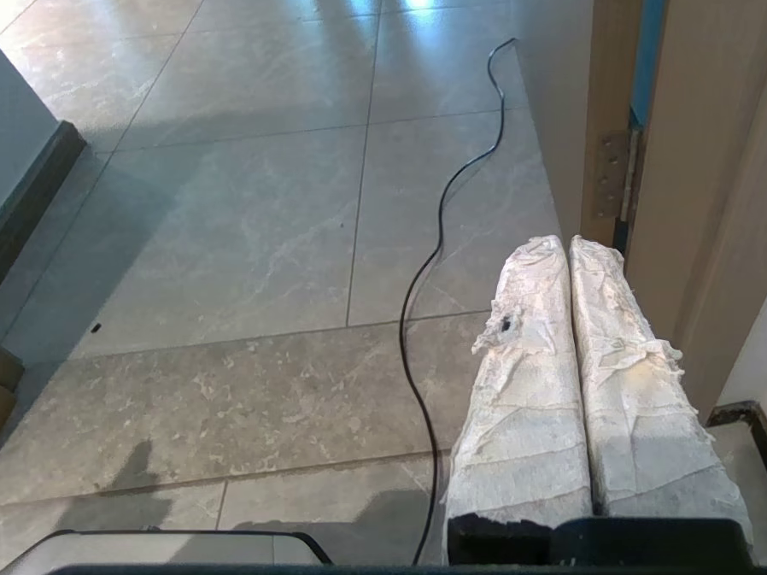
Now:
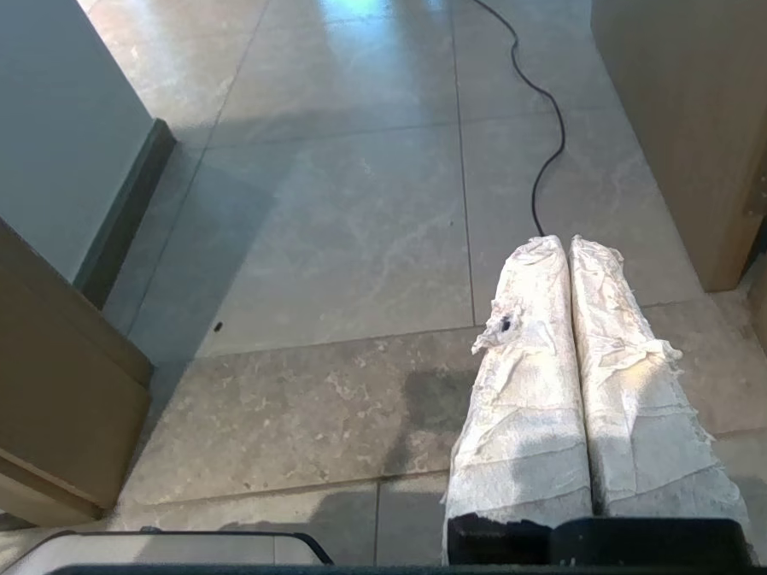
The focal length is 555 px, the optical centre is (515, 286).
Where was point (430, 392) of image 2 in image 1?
[292, 392]
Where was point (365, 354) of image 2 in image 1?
[235, 355]
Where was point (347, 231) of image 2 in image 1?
[238, 234]
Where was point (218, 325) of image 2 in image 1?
[96, 327]
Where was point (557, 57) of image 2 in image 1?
[475, 59]
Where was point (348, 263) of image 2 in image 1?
[234, 265]
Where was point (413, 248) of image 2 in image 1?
[300, 250]
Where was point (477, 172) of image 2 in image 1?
[376, 174]
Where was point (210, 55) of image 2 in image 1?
[135, 58]
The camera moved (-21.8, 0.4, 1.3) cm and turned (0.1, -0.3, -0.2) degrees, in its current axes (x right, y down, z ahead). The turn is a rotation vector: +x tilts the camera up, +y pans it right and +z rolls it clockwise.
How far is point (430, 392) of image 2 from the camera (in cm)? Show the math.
Same point in image 1: (292, 392)
Lens distortion: small
Without the rotation = (292, 392) rotated by (-0.1, 0.3, 0.2) degrees = (295, 392)
Parallax in x = 295 - 430 = -135 px
Pixels from centre = 295 - 515 = -220 px
Depth = (focal length · move right - pixels from centre · move ahead) / parallax = (555 · (-21.8) - (-220) · 1.3) / (-135) = (-12099 - (-286)) / (-135) = -11813 / (-135) = 87.5 cm
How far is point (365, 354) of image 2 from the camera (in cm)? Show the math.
Same point in image 1: (235, 355)
Lens distortion: small
Without the rotation = (235, 355) rotated by (-0.1, 0.3, 0.2) degrees = (238, 355)
Parallax in x = 238 - 365 = -127 px
Pixels from centre = 238 - 515 = -277 px
Depth = (focal length · move right - pixels from centre · move ahead) / parallax = (555 · (-21.8) - (-277) · 1.3) / (-127) = (-12099 - (-360.1)) / (-127) = -11738.9 / (-127) = 92.4 cm
